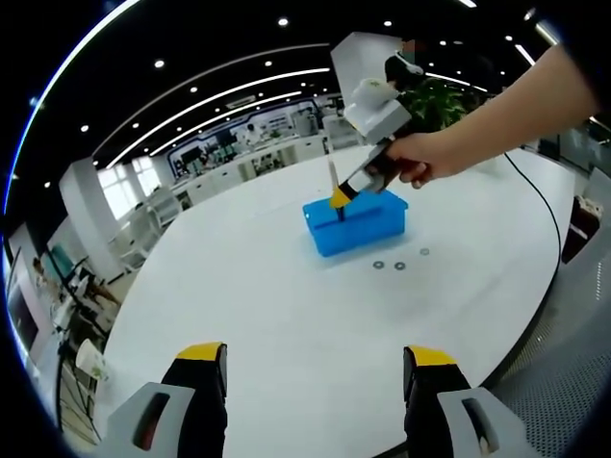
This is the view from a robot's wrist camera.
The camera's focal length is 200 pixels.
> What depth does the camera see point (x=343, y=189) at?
roughly 27.8 cm
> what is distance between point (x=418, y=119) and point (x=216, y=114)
roughly 555.7 cm
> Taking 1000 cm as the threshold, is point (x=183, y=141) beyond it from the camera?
nope
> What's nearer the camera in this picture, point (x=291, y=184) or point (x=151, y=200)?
point (x=291, y=184)
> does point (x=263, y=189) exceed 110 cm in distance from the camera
nope
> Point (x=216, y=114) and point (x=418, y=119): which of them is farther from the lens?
point (x=216, y=114)
